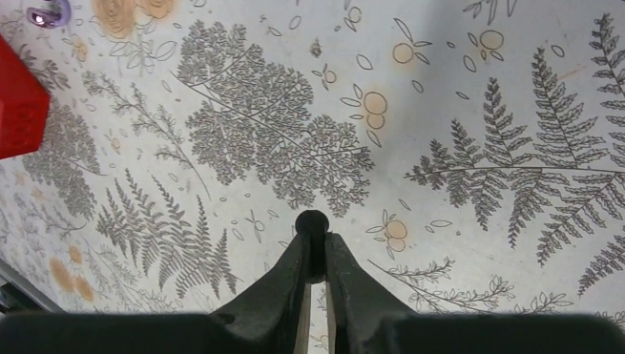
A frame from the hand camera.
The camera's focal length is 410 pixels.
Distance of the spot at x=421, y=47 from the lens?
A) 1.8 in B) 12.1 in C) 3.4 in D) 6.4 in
D
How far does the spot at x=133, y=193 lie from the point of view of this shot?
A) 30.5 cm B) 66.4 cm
A
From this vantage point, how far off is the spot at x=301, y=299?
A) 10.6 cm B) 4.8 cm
A
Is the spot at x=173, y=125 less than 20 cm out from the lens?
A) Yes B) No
B
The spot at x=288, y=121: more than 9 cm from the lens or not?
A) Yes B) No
A
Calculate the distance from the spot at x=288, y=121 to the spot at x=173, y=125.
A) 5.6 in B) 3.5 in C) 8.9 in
B
